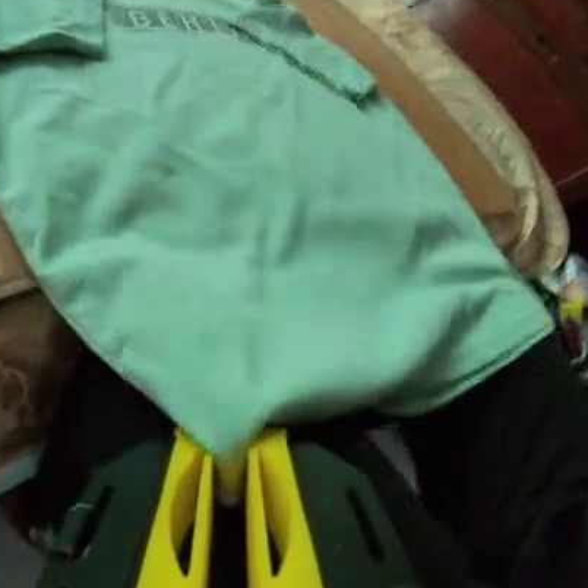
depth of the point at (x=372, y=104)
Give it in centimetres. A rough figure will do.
Its depth is about 61 centimeters.
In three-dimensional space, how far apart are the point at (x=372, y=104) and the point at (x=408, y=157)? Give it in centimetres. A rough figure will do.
It comes to 11 centimeters.
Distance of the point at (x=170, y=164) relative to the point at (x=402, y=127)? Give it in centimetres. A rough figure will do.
It comes to 44 centimeters.
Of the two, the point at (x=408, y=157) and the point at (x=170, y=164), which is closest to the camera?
Looks like the point at (x=170, y=164).
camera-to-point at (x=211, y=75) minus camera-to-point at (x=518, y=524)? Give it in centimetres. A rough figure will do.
Looks like 11 centimeters.
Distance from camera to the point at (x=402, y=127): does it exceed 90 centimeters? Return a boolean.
false
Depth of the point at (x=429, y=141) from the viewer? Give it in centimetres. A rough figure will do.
It's about 68 centimeters away.
